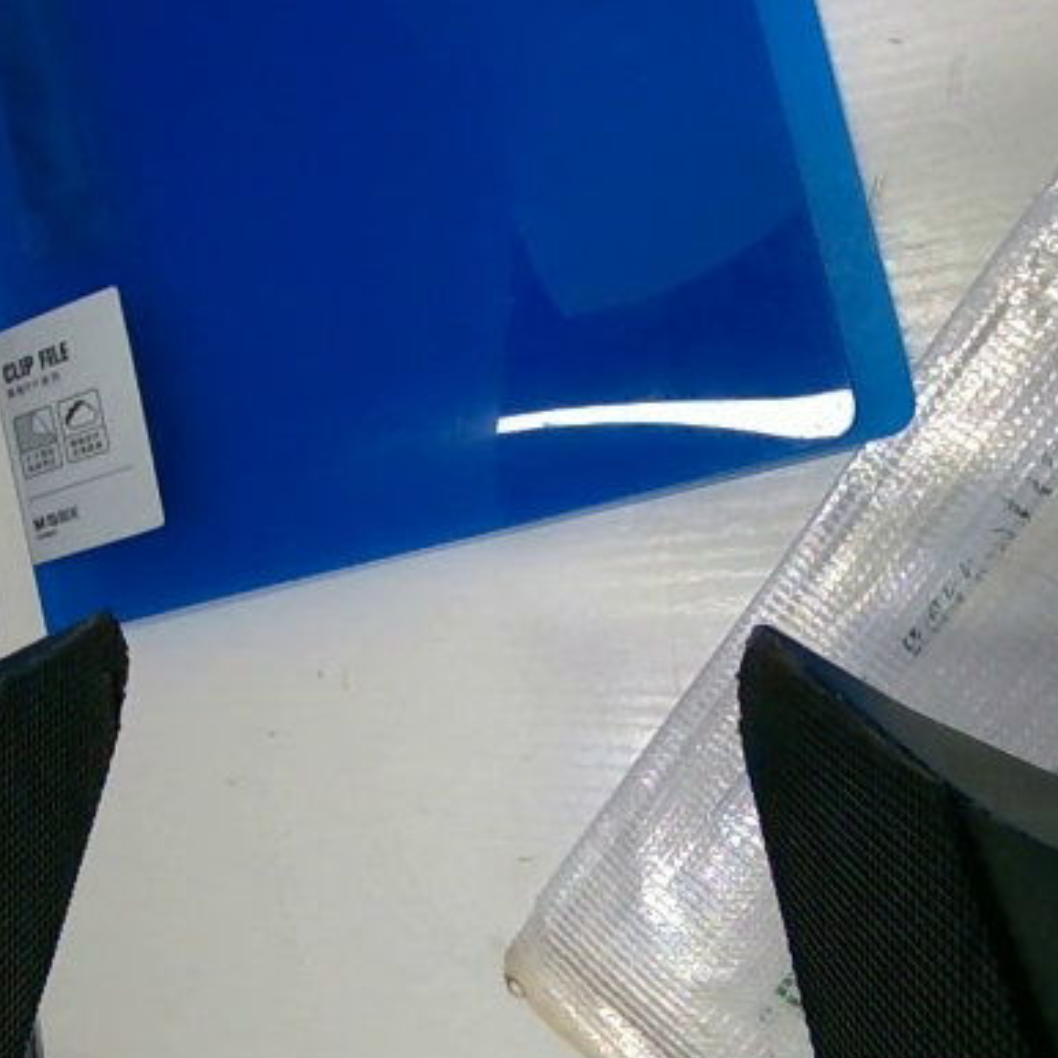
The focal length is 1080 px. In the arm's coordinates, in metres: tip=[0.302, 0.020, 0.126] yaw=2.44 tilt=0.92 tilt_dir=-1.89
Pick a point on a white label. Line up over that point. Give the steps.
White label: pixel (67, 374)
Spot straight below the gripper: (664, 568)
Offset right in the picture ≈ -0.173 m
Offset up in the picture ≈ 0.049 m
Picture right, in the arm's axes = (cos(yaw), sin(yaw)) = (cos(2.44), sin(2.44)) = (-0.764, 0.645)
Picture up, in the arm's axes = (-sin(yaw), cos(yaw)) = (-0.645, -0.764)
Move = offset right · picture right + offset up · picture up = -0.173 · (-0.764, 0.645) + 0.049 · (-0.645, -0.764) = (0.101, -0.149) m
Goal = tip + move = (0.302, 0.020) + (0.101, -0.149) = (0.403, -0.129) m
Distance to move = √(0.101² + (-0.149)²) = 0.180 m
Lined up to begin with (within 0.02 m)? 0.180 ≥ 0.02, so no
